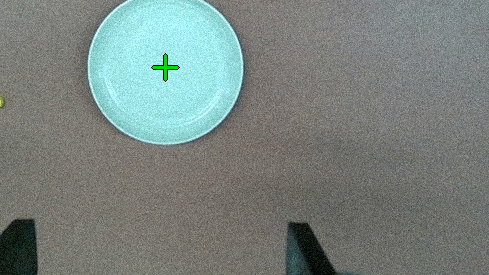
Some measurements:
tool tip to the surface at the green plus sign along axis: 41 cm
